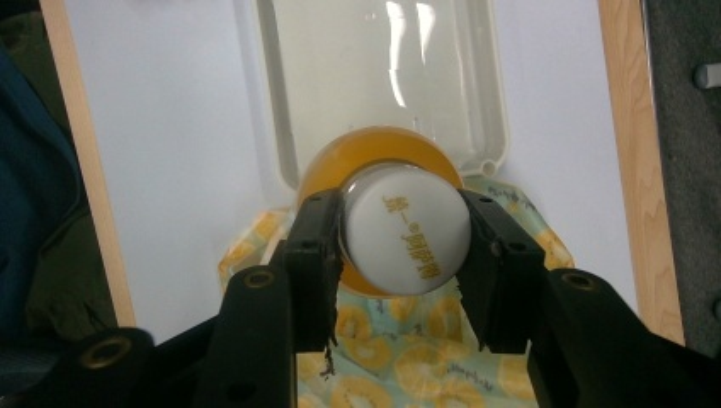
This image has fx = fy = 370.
Say the depth of the white cap at [407, 226].
1) 190 millimetres
2) 402 millimetres
3) 43 millimetres
4) 90 millimetres
Answer:
4) 90 millimetres
How far into the scene is pixel [616, 187], counting from the camera?
1) 569 millimetres
2) 394 millimetres
Answer:
2) 394 millimetres
Distance of pixel [310, 38] relative to the white cap at [407, 226]?
1) 638 millimetres
2) 136 millimetres
3) 294 millimetres
4) 63 millimetres
Answer:
3) 294 millimetres
From where this photo was taken, how far away is pixel [514, 63]?
1) 368 millimetres
2) 1517 millimetres
3) 747 millimetres
Answer:
1) 368 millimetres
Tell me if pixel [60, 320] is beyond 200 millimetres from the camera.
1) No
2) Yes
Answer:
2) Yes
What distance is pixel [238, 29] from the camera at?
1) 104 millimetres
2) 184 millimetres
3) 324 millimetres
4) 59 millimetres
Answer:
3) 324 millimetres
From the camera, how far is pixel [186, 157]?
1) 155 millimetres
2) 321 millimetres
3) 667 millimetres
Answer:
2) 321 millimetres
From the camera, how far is pixel [349, 62]?
1) 1451 millimetres
2) 340 millimetres
3) 702 millimetres
Answer:
2) 340 millimetres
